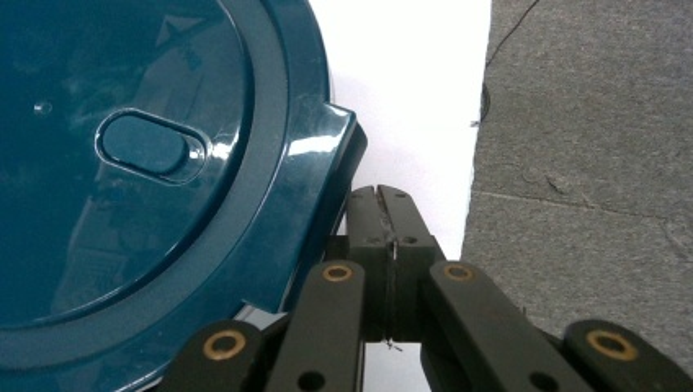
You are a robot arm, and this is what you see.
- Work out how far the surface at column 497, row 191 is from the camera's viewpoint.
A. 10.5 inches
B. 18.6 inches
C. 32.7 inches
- C.
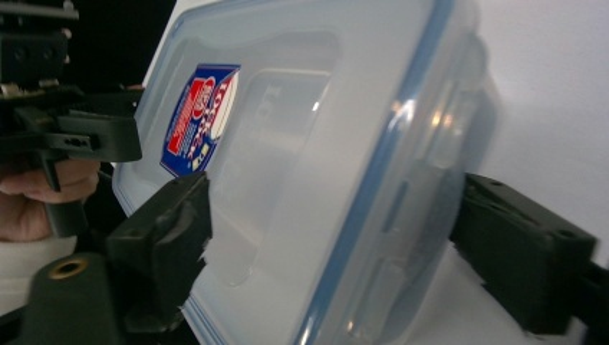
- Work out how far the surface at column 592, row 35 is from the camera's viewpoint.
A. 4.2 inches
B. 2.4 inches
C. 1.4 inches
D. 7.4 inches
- A.
